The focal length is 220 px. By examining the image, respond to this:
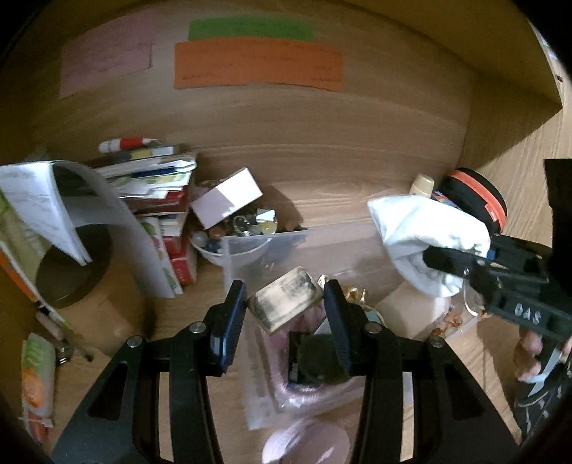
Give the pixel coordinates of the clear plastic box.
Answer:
(265,246)

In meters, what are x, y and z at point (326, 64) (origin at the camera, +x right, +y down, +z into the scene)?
(0.051, -0.210, 0.217)

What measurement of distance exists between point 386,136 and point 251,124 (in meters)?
0.210

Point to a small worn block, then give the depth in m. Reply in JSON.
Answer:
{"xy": [284, 302], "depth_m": 0.114}

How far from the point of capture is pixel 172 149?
0.196 m

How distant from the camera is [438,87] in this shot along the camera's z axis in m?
0.252

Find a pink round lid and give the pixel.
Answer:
(307, 443)

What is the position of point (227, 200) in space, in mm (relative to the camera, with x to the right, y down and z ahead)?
(-61, -32, 221)

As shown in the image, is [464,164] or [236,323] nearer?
[236,323]

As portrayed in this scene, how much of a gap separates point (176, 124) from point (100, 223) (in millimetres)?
147

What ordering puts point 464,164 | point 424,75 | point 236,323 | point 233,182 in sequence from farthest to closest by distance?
point 464,164 > point 424,75 > point 233,182 > point 236,323

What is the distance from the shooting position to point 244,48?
0.185 m

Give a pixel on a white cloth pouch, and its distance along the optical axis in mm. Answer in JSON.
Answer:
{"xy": [425, 232], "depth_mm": 132}

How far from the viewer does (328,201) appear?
1.139 ft

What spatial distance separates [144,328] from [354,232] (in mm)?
251

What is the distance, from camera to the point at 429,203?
13.7 cm

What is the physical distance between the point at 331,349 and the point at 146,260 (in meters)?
0.188

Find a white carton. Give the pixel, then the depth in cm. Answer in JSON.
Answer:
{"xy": [227, 202], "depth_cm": 22.1}

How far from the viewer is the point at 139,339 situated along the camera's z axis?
6.3 centimetres

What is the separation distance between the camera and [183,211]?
179mm

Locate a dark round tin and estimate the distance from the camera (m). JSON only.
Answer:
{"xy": [316, 361], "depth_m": 0.121}

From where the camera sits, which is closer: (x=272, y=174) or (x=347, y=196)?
(x=272, y=174)

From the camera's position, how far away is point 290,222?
1.146 feet
